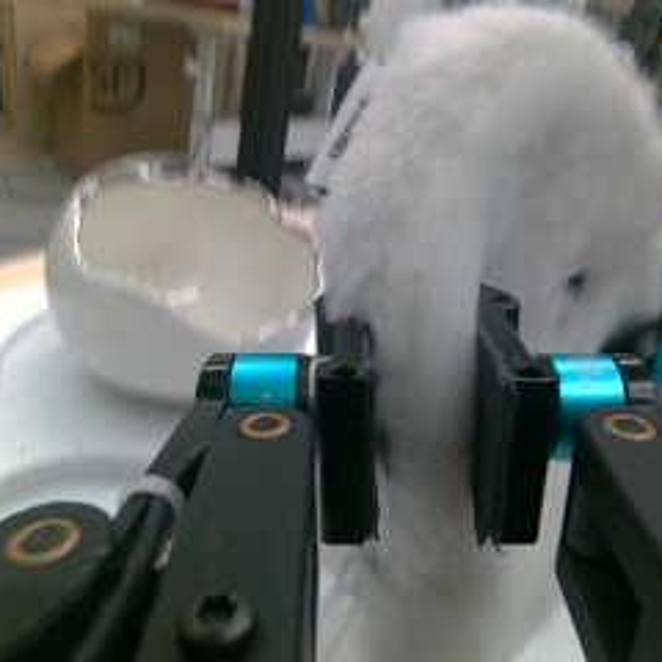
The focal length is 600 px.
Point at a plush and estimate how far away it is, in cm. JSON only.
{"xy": [506, 183], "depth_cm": 9.9}
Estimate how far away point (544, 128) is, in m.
0.10
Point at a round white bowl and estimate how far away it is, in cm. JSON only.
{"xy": [180, 282], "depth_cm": 35.6}
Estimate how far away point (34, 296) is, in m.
0.39
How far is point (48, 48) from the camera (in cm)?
228.2
